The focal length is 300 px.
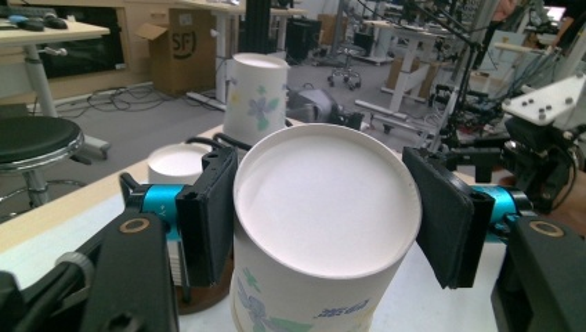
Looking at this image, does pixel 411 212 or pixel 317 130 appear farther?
pixel 317 130

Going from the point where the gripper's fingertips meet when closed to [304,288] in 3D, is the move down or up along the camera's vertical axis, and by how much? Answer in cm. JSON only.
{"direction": "down", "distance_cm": 2.5}

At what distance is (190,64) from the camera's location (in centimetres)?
241.4

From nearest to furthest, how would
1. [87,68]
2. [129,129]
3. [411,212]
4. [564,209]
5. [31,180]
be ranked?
[411,212], [564,209], [31,180], [129,129], [87,68]

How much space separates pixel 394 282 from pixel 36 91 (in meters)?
1.882

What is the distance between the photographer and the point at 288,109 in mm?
2138

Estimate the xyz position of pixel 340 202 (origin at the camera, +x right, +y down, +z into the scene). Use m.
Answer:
(0.015, 0.012, 0.092)

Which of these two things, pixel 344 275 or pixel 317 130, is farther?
pixel 317 130

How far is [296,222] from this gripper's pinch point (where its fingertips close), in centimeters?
3.0

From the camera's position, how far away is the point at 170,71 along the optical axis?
2338 millimetres

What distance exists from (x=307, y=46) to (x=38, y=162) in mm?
3509

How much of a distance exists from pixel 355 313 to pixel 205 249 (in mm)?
46

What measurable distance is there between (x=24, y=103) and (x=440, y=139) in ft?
8.461

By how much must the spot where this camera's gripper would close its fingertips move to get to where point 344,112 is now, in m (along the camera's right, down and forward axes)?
(0.366, -0.377, 2.021)

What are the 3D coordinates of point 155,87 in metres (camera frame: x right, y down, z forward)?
(-1.161, -0.655, 2.538)

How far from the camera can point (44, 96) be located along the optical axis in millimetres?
1508

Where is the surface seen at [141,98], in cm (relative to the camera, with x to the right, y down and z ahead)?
(-119.2, -52.3, 236.4)

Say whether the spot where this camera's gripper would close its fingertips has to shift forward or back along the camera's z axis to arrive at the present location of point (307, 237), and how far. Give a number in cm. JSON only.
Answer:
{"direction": "back", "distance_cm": 3.0}

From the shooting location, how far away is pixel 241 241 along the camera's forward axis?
86 mm

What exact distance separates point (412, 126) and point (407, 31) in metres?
1.101

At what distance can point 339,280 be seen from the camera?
0.238 ft

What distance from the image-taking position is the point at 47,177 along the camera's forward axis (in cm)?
135.4

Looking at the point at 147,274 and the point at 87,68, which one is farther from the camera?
the point at 87,68

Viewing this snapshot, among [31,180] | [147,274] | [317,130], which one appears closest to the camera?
[147,274]

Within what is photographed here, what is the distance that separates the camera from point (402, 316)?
11.62 inches

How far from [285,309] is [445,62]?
395.4cm

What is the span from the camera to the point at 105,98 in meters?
2.269
